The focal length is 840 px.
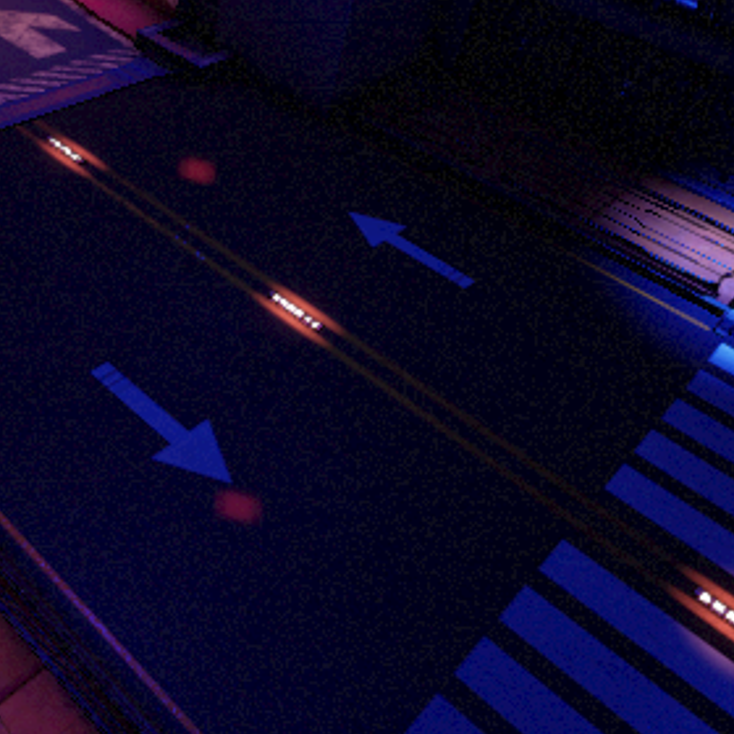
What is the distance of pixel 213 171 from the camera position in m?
17.4

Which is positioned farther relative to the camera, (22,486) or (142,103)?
(142,103)

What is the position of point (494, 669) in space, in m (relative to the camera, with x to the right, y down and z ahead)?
(1.43, 3.65, 10.94)

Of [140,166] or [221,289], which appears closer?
[221,289]

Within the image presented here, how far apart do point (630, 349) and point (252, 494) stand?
25.7ft

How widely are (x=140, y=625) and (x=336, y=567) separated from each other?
270 cm

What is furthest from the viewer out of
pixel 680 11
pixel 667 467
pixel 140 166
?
pixel 680 11

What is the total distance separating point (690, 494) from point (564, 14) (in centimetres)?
1210

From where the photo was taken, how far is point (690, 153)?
20.6 metres

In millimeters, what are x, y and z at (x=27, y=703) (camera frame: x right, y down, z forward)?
(-3737, 3676, 8886)

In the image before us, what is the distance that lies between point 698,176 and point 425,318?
8.92 metres

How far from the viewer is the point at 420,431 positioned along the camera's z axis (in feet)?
44.2

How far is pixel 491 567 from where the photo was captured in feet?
39.4

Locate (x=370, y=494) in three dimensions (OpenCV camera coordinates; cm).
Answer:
(-4, 179, 1236)

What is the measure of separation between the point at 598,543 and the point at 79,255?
9.65 m

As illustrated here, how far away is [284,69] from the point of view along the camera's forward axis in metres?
20.0

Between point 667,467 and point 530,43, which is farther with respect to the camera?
point 530,43

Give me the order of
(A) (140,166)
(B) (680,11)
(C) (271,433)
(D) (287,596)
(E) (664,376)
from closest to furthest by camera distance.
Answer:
(D) (287,596) → (C) (271,433) → (E) (664,376) → (A) (140,166) → (B) (680,11)

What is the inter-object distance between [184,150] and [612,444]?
10.3 meters

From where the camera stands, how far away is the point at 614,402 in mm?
15015

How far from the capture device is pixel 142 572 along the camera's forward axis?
10543 millimetres

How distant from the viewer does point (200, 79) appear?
20003 mm

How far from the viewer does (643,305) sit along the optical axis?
1723 centimetres
